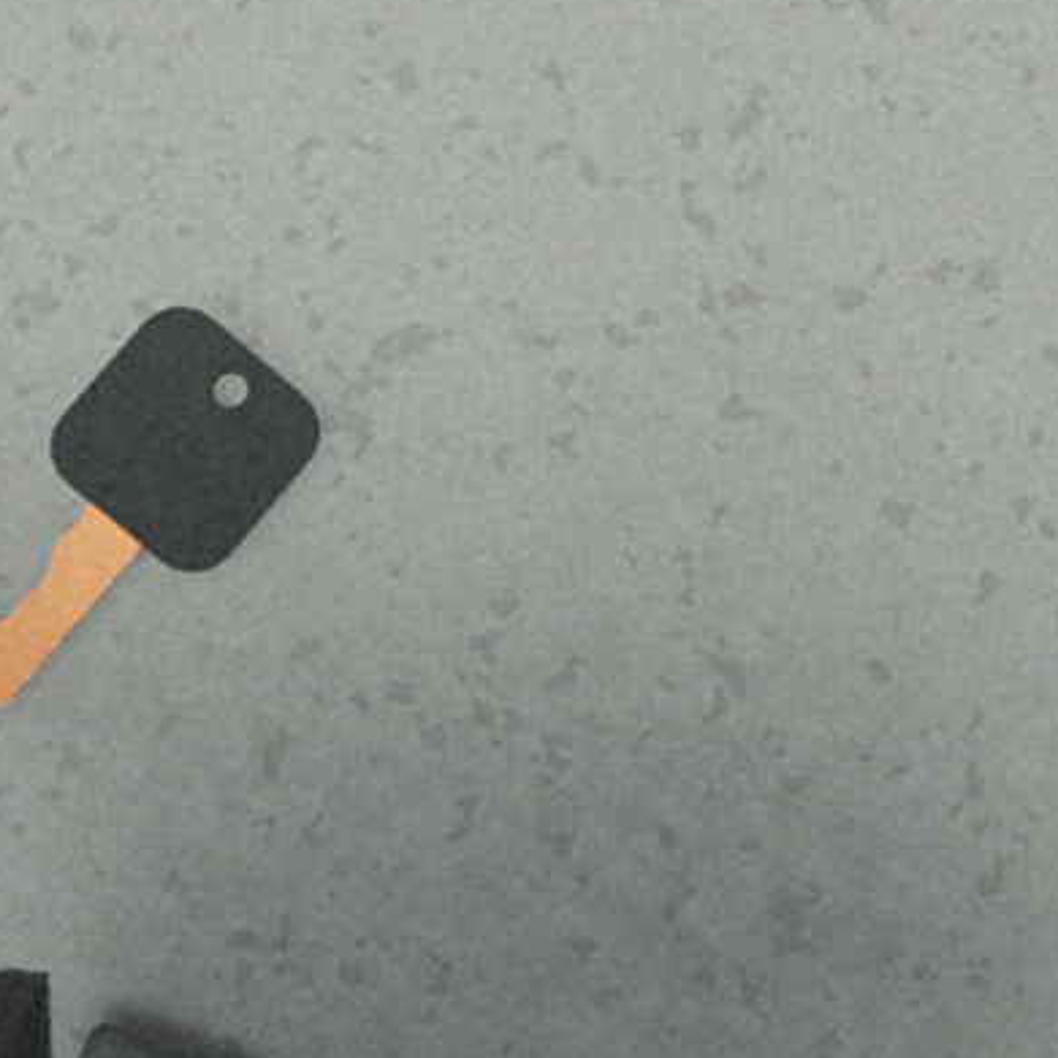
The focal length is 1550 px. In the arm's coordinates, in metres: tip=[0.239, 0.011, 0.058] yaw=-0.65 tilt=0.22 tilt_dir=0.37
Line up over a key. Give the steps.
Key: pixel (153, 478)
Where the gripper would land: (498, 816)
Error right in the picture ≈ -0.039 m
Error up in the picture ≈ 0.040 m
Picture right, in the arm's axes = (cos(yaw), sin(yaw)) = (cos(-0.65), sin(-0.65)) = (0.796, -0.605)
Picture up, in the arm's axes = (-sin(yaw), cos(yaw)) = (0.605, 0.796)
Move = error right × picture right + error up × picture up = -0.039 × (0.796, -0.605) + 0.040 × (0.605, 0.796) = (-0.007, 0.055) m
Goal = tip + move = (0.239, 0.011) + (-0.007, 0.055) = (0.232, 0.066) m
Distance to move = √((-0.007)² + 0.055²) = 0.055 m
Lined up already (within 0.02 m)? 0.055 ≥ 0.02, so no
